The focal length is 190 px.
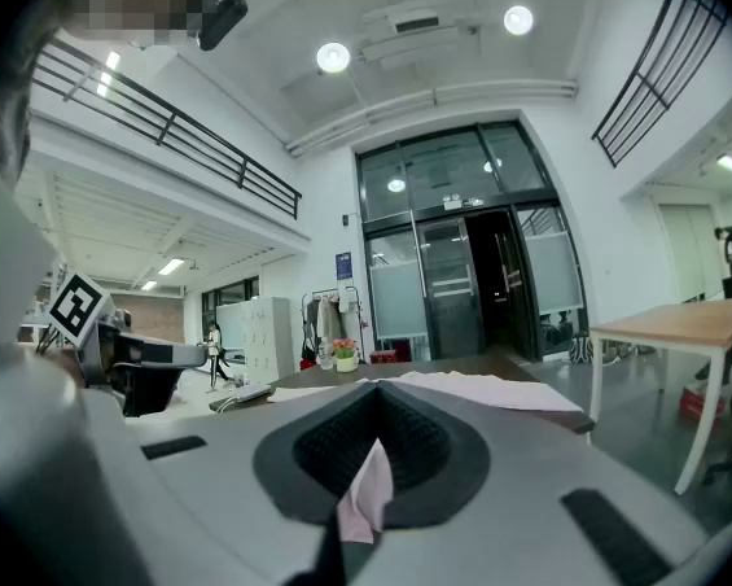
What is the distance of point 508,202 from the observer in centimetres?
250.6

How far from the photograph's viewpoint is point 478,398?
513 millimetres

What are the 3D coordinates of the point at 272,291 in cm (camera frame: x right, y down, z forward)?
(-194.5, -3.5, 388.7)

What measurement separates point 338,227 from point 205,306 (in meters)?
5.512

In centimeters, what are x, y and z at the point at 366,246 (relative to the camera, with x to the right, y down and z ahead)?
(-0.4, -84.2, 351.2)

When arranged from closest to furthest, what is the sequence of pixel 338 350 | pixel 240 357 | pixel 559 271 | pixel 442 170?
pixel 338 350 → pixel 559 271 → pixel 442 170 → pixel 240 357

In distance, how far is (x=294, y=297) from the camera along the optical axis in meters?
3.635

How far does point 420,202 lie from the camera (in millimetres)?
3220

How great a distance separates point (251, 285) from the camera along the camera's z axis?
464.3 cm

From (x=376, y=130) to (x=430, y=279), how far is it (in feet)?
10.356

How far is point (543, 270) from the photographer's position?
2.363 m

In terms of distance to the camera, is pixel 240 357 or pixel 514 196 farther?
pixel 240 357

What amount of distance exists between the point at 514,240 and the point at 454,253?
39.44 inches

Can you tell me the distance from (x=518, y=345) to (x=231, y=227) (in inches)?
185.97

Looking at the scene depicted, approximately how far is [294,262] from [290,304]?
808 mm

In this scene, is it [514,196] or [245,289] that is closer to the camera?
[514,196]

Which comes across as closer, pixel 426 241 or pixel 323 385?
pixel 323 385

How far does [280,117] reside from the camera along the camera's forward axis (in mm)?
3010

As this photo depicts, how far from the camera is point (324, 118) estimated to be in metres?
3.423

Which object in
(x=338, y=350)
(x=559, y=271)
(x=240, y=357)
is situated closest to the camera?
(x=338, y=350)

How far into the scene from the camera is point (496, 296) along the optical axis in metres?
3.027

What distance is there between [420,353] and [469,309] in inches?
42.06

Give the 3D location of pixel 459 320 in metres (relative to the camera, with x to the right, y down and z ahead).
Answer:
(1.427, 0.435, 2.798)
